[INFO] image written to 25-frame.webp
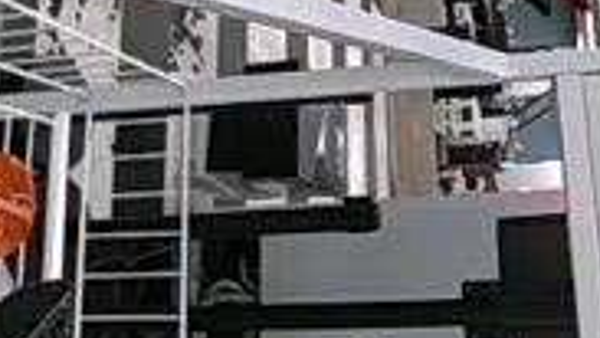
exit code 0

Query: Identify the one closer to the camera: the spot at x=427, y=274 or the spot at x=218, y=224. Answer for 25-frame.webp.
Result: the spot at x=218, y=224
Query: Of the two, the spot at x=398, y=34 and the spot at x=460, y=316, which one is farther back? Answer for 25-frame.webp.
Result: the spot at x=460, y=316
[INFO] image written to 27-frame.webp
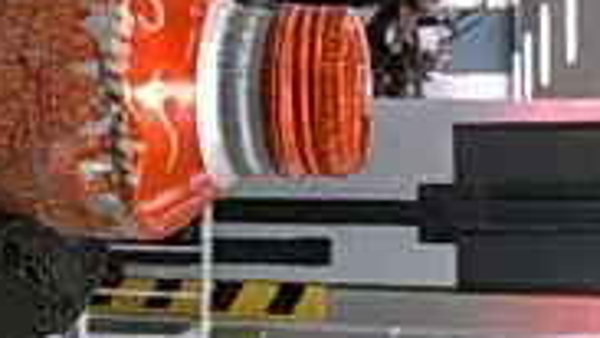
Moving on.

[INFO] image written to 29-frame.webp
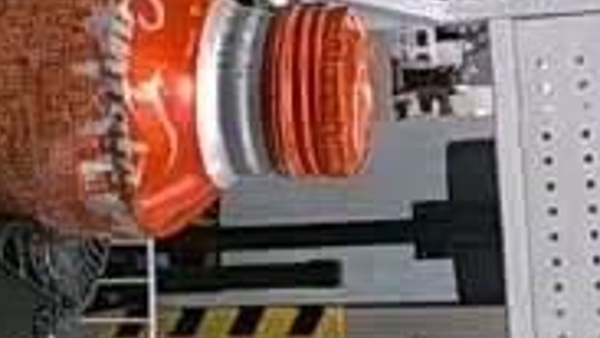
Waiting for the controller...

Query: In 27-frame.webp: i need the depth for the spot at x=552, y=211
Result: about 1306 mm
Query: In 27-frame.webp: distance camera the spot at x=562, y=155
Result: about 1317 mm
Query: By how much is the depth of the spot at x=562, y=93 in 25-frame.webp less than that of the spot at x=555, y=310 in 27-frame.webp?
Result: 1604 mm
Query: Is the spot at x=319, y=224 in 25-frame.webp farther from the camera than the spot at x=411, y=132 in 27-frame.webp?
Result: no
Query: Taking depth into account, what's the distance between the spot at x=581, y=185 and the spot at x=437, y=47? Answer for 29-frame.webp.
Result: about 7964 mm
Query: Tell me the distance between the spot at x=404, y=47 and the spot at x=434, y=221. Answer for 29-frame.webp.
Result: about 7128 mm
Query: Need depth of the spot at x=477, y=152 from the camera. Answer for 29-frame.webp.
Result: about 1443 mm
